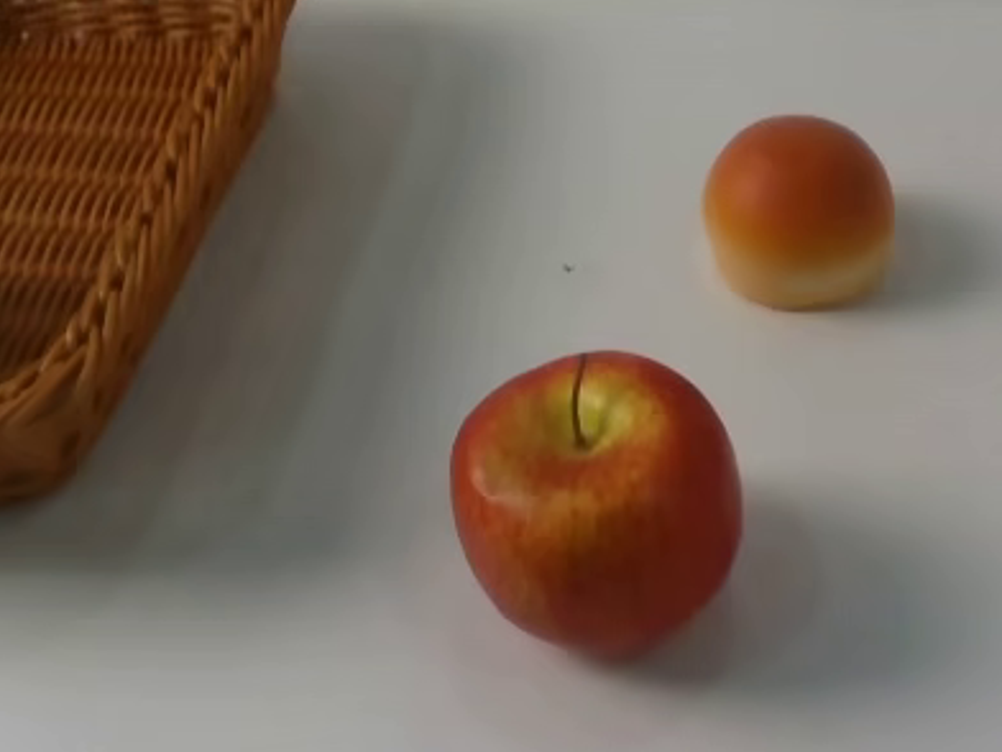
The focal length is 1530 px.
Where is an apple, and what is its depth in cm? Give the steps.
Position in the image: (596, 492)
Edge pixels: (535, 371), (667, 636)
Apparent span = sqrt((667 - 535)^2 + (636 - 371)^2) = 296 px
Real span ≈ 8.1 cm
Depth = focal length * real span / apparent span = 1530 * 8.1 / 296 = 41.9 cm
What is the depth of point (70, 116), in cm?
58.6
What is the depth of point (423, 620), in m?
0.45
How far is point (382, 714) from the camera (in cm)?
42.9
